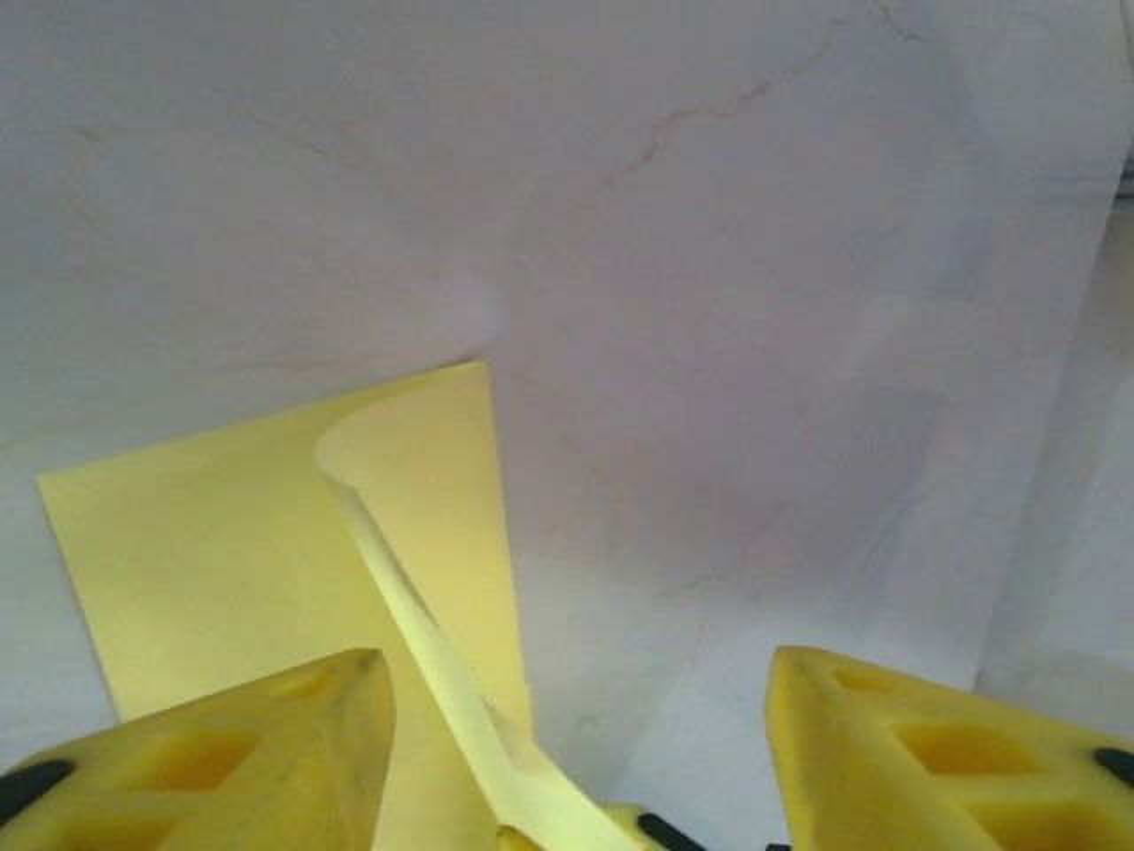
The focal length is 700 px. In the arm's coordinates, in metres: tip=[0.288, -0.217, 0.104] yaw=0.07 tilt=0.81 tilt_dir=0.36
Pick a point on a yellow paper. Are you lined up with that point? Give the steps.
Yellow paper: at (218, 568)
Spot straight below the gripper: (296, 518)
Offset right in the picture ≈ -0.018 m
Offset up in the picture ≈ -0.007 m
Picture right, in the arm's axes = (cos(yaw), sin(yaw)) = (cos(0.07), sin(0.07)) = (0.998, 0.070)
Picture up, in the arm's axes = (-sin(yaw), cos(yaw)) = (-0.070, 0.998)
Move = offset right × picture right + offset up × picture up = -0.018 × (0.998, 0.070) + (-0.007) × (-0.070, 0.998) = (-0.017, -0.008) m
New position = tip + move = (0.288, -0.217) + (-0.017, -0.008) = (0.271, -0.225) m
Length of the move = √((-0.017)² + (-0.008)²) = 0.019 m
Lined up (within 0.02 m)? 0.019 < 0.02, so yes
